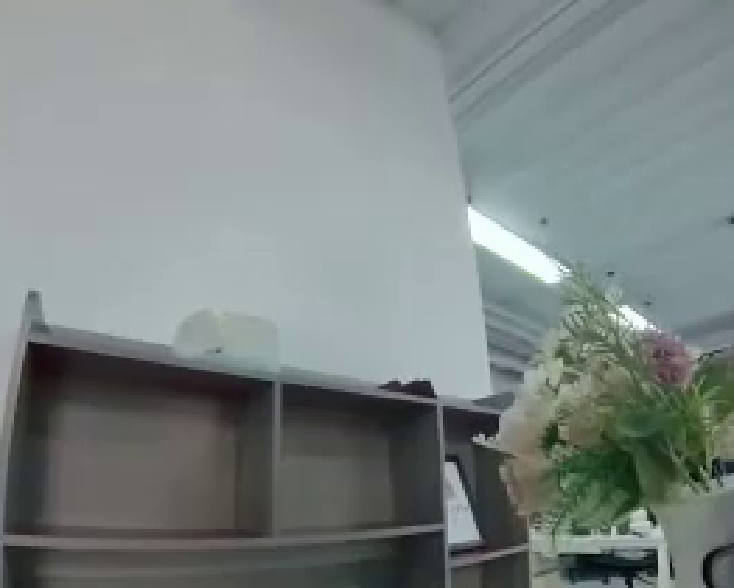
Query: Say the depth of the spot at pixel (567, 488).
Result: 20.1 centimetres
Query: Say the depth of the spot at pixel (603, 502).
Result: 19.2 centimetres
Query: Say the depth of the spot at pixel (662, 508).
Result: 17.4 centimetres
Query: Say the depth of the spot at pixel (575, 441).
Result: 21.1 centimetres
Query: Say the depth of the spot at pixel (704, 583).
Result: 14.4 centimetres
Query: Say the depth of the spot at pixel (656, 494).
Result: 18.1 centimetres
